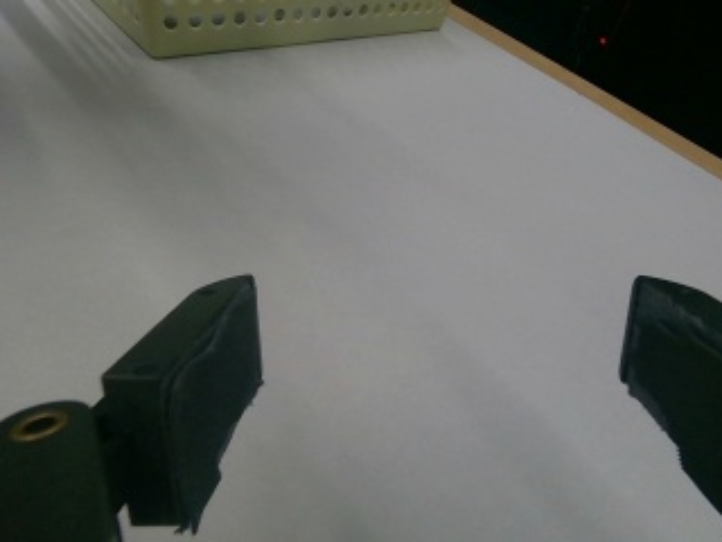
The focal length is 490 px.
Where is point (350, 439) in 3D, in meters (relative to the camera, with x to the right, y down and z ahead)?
(-0.003, 0.055, 0.159)

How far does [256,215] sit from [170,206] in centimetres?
3.6

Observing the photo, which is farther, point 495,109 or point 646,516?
point 495,109

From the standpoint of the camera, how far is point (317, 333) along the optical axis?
0.612ft

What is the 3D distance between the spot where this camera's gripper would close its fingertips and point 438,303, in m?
0.098

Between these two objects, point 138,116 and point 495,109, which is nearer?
point 138,116

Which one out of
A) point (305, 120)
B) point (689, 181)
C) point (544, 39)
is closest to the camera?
point (305, 120)

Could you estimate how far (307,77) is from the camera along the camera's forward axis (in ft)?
1.084

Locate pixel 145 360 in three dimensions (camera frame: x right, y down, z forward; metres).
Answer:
(-0.029, 0.012, 0.068)

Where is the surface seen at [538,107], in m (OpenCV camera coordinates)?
(0.138, -0.127, 0.371)

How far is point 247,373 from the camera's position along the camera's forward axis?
89mm

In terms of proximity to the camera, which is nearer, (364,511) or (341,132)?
(364,511)

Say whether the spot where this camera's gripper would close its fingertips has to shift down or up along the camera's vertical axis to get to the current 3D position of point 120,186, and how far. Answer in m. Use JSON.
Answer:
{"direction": "up", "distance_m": 0.046}

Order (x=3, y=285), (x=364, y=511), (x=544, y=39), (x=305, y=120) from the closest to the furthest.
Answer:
1. (x=364, y=511)
2. (x=3, y=285)
3. (x=305, y=120)
4. (x=544, y=39)

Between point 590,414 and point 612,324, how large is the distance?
5.6cm

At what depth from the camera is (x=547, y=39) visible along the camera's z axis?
1.517m

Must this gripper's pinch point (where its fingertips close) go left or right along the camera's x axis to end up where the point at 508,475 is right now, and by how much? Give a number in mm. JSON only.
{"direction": "right", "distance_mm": 32}

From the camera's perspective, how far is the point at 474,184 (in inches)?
10.96

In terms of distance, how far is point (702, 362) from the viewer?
0.069 metres

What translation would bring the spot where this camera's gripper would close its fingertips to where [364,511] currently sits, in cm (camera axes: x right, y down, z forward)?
(-1.6, 6.2, 3.2)

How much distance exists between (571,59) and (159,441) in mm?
1963

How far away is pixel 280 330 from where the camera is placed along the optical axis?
18.4 cm

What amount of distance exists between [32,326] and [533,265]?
206 mm

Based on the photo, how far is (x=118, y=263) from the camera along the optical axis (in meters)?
0.193

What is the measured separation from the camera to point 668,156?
354 millimetres

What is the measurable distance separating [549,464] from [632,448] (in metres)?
0.037

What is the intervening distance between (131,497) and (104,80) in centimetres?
27.6
